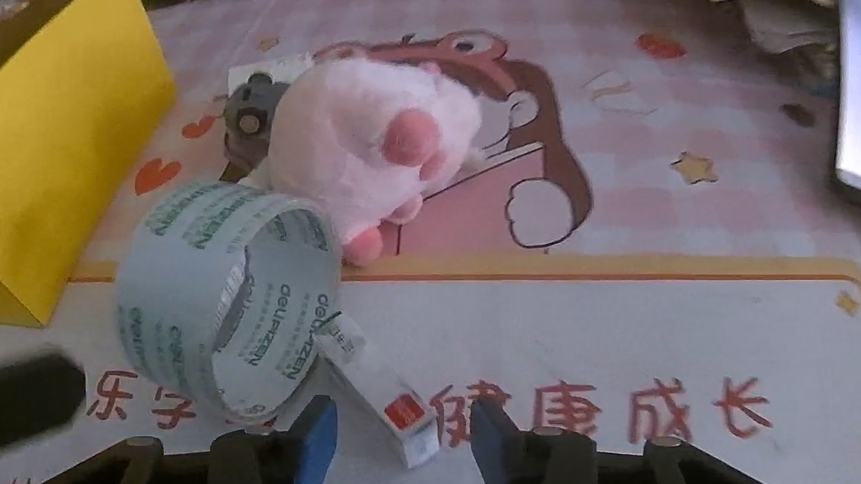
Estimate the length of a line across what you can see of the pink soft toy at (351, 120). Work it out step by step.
Actual size ≈ 7.0 cm
Opposite edges: (305, 72), (422, 194)
Apparent size = √((422 − 305)² + (194 − 72)²) = 169 px
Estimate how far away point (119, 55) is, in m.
0.296
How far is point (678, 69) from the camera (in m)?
0.313
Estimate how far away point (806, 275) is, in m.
0.207
